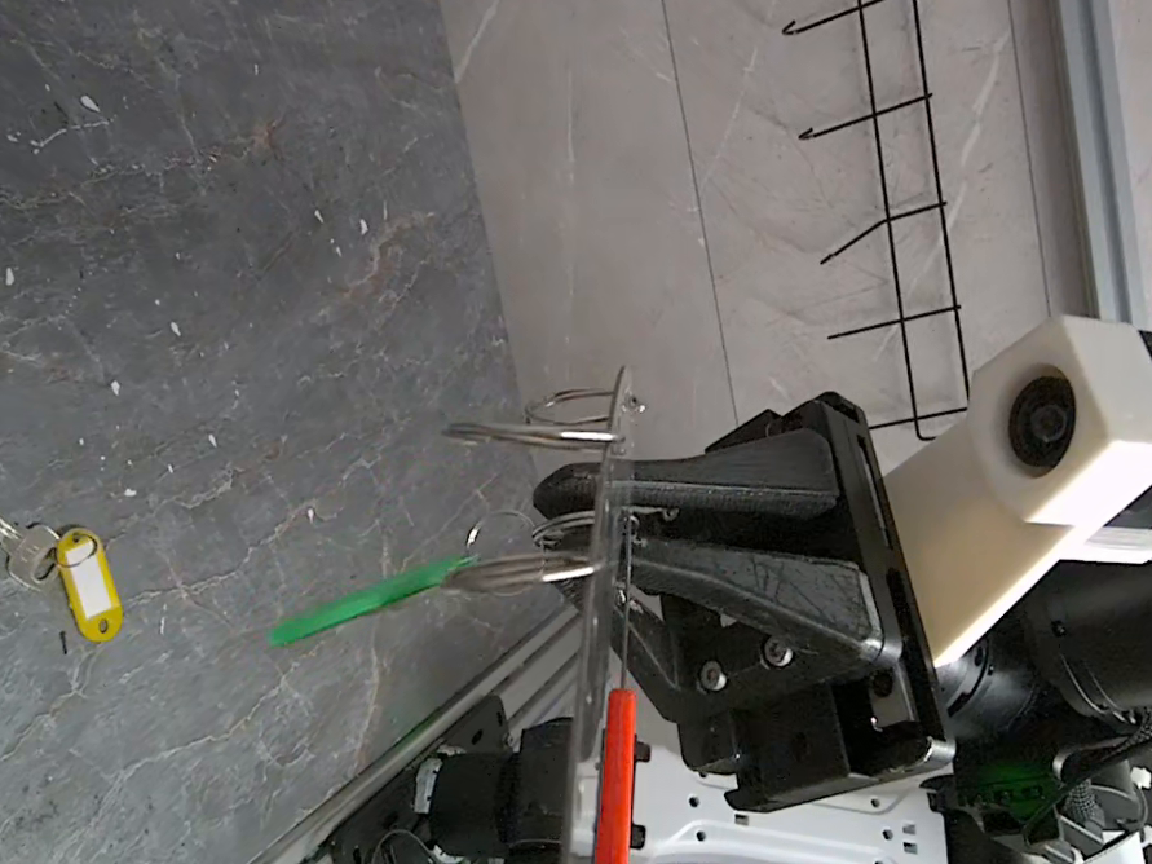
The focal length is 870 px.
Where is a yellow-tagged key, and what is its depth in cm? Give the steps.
Location: (85, 574)
Edge pixels: (71, 529), (106, 641)
Apparent size = sqrt((106 - 71)**2 + (641 - 529)**2) = 117 px
Physical size ~ 4.9 cm
Depth = focal length * physical size / apparent size = 870 * 4.9 / 117 = 36.4 cm
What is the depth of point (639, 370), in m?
0.808
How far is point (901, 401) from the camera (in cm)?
71.6
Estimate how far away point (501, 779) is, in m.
0.535
